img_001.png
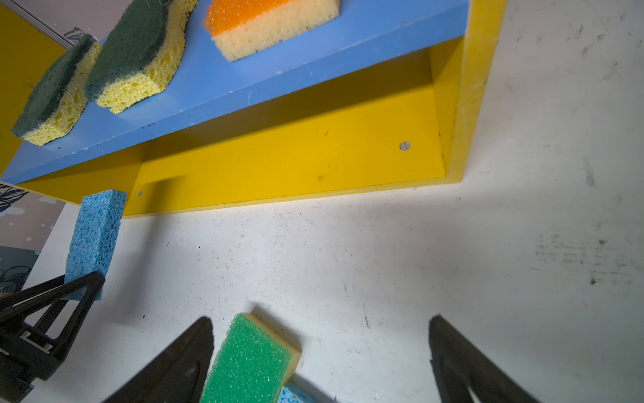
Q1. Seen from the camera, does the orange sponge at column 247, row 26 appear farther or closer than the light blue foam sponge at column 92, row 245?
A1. closer

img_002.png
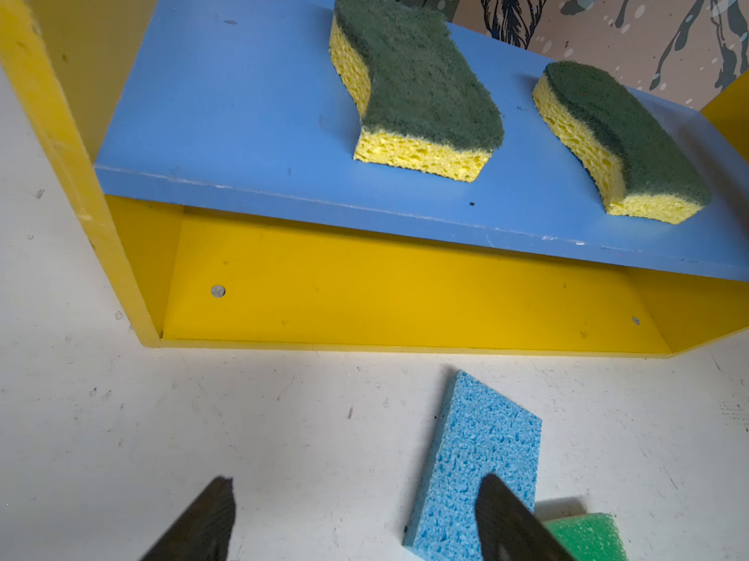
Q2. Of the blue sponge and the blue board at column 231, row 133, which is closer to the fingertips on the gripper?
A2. the blue board

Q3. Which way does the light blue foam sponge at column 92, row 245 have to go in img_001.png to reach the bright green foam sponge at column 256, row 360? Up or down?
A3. down

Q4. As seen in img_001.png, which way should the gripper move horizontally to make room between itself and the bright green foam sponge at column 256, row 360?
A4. right

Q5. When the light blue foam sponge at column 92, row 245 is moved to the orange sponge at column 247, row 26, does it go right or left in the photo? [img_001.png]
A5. right

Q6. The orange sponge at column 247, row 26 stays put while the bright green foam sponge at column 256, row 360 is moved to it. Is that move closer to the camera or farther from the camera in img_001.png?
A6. closer

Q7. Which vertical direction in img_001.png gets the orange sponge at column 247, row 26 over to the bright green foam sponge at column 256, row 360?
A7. down

